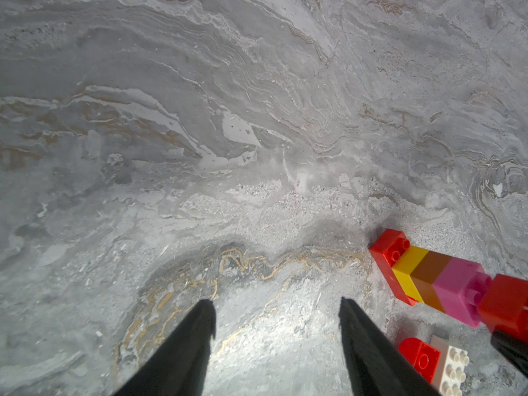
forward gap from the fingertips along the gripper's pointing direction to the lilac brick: 0.051 meters.
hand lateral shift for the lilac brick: 0.134 meters right.
